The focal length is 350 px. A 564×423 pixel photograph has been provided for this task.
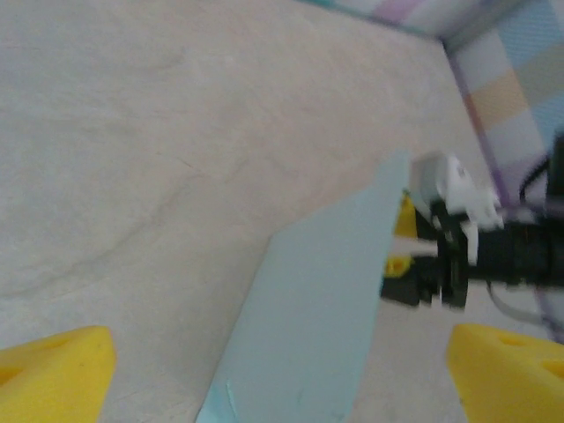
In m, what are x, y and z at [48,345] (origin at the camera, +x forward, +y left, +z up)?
(0.078, 0.052, -0.030)

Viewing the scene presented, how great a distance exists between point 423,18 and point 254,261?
0.61 metres

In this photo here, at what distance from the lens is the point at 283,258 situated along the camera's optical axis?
1.016 feet

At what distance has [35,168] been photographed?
27.3cm

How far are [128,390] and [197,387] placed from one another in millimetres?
55

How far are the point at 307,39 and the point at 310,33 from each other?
13 millimetres

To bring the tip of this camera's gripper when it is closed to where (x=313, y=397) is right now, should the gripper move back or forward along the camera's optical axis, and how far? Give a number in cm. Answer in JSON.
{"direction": "forward", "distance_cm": 8.3}

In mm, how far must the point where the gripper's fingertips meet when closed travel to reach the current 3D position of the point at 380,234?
127

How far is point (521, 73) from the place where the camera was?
67.0cm

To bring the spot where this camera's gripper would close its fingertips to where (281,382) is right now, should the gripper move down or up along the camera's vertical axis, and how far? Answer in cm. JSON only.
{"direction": "down", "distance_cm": 6.8}

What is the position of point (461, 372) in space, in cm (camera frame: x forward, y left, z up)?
(8.8, -4.7, -4.1)

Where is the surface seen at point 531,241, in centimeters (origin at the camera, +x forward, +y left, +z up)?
(27.0, -20.1, -2.3)

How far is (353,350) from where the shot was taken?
169 millimetres

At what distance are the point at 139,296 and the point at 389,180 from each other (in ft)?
0.71

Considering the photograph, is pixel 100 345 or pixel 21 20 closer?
pixel 100 345

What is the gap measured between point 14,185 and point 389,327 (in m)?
0.40

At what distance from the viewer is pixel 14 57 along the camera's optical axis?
28.8 centimetres

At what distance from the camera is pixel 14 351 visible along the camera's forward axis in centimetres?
7.5

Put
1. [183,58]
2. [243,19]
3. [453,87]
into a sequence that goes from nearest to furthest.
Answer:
1. [183,58]
2. [243,19]
3. [453,87]

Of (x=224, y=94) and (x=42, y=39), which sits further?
(x=224, y=94)

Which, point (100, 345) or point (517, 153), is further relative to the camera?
point (517, 153)

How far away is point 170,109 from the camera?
349mm

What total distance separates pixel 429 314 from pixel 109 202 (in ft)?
1.34

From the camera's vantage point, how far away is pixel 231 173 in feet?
1.20

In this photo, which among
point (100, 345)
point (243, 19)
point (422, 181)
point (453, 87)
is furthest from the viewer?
point (453, 87)

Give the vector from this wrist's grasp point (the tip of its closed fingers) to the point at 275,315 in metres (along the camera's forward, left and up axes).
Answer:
(0.170, 0.002, -0.043)

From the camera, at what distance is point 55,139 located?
287 millimetres
